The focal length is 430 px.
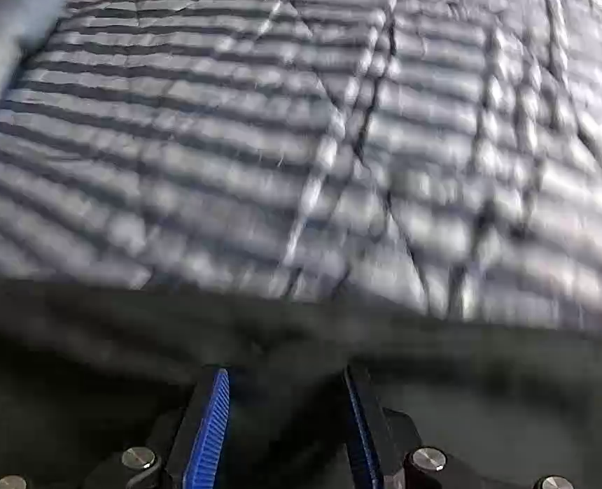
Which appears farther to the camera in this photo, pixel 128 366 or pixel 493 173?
pixel 493 173

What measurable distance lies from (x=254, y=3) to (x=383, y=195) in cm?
19.2

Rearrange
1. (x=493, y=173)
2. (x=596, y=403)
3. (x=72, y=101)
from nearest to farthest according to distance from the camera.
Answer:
1. (x=596, y=403)
2. (x=493, y=173)
3. (x=72, y=101)

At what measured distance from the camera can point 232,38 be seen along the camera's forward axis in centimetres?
26.0

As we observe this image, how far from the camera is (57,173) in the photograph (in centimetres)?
23.6

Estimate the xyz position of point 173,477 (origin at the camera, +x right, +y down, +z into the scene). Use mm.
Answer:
(-24, 44, 71)

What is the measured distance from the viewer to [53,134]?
257 mm

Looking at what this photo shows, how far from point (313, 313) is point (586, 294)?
4.36 inches

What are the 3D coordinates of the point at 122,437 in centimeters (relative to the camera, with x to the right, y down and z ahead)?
(-6.2, 6.7, 13.1)

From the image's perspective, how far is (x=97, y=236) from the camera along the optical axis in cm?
20.4

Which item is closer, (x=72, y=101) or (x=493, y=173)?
(x=493, y=173)

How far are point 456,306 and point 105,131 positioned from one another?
8.71 inches

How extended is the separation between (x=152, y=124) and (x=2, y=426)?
0.589ft

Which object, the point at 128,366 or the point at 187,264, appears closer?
the point at 128,366

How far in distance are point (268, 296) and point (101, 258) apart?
0.090 metres

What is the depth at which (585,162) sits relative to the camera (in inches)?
6.75

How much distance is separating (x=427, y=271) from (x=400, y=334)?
0.034m

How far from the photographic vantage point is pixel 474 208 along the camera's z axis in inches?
6.77

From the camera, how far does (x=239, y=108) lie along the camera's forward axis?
225 mm

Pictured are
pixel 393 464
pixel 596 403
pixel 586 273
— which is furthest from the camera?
pixel 586 273

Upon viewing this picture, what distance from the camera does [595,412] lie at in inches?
4.70

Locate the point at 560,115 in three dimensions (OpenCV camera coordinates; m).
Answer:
(0.133, -0.067, 0.186)

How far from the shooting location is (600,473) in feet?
0.352
